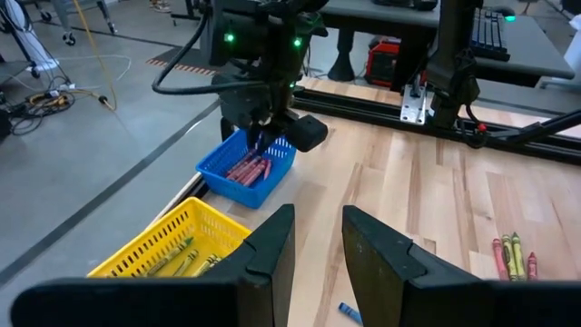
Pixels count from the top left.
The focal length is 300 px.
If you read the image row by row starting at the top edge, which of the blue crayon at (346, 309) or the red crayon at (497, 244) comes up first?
The red crayon
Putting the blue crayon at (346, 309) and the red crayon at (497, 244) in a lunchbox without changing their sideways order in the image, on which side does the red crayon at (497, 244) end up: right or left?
Right
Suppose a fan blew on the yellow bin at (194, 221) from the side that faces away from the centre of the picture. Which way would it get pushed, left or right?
Right
